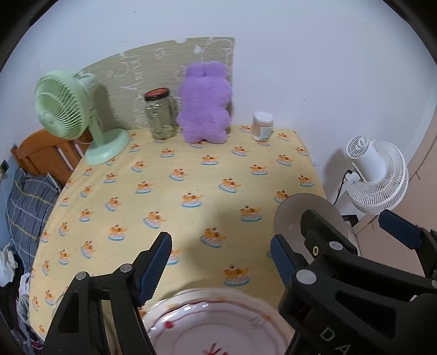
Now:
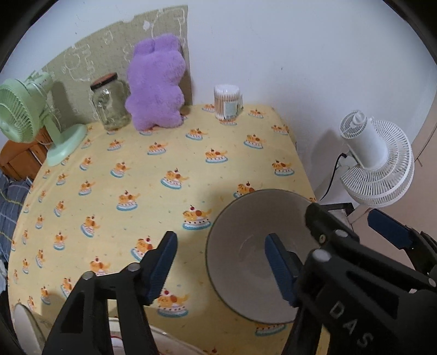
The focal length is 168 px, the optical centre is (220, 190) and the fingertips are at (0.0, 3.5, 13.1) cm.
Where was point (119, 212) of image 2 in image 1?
[185, 209]
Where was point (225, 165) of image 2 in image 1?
[266, 177]
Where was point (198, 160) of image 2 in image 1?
[245, 172]
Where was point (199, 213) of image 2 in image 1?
[252, 210]
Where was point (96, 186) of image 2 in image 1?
[156, 186]
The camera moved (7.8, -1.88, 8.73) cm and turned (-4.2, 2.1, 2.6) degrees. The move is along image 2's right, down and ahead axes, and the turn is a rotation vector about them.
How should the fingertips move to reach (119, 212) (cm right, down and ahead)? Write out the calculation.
Same point in image 1: (185, 209)
Lens distortion: too large to triangulate
Depth ≈ 22.2 cm
Right of the camera ≈ -15.4 cm
Down from the camera ≈ 3.4 cm
Offset = (right, down, depth) − fingertips = (-15.4, 3.4, 22.2) − (0.0, 3.5, 13.1) = (-15.4, -0.1, 9.1) cm
Between the fingers? no
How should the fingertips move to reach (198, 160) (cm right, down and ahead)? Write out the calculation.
Same point in image 1: (245, 172)
Lens distortion: small
With the camera's turn undone = (245, 172) rotated by (4.2, -2.1, -2.6) degrees = (238, 159)
Disparity in x = 238 − 198 = 40 px
Pixels from centre = 238 − 220 = 18 px
Depth = (focal length × move right − pixels from centre × move ahead) / disparity = (168 × 7.8 − 18 × 8.73) / 40 = (1310.4 − 157.14) / 40 = 1153.26 / 40 = 28.8 cm
Right of the camera = (x − centre x) × depth / focal length = (198 − 220) × 28.8 / 168 = -3.8 cm
Down from the camera = (y − centre y) × depth / focal length = (160 − 190) × 28.8 / 168 = -5.1 cm
Offset = (right, down, depth) − fingertips = (-3.8, -5.1, 28.8) − (0.0, 3.5, 13.1) = (-3.8, -8.6, 15.7) cm
Between the fingers? no
